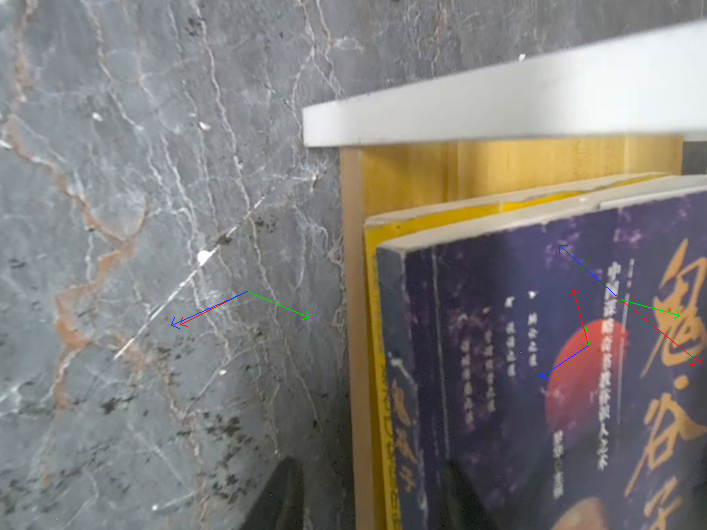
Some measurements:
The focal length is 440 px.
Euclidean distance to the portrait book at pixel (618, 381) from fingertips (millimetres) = 79
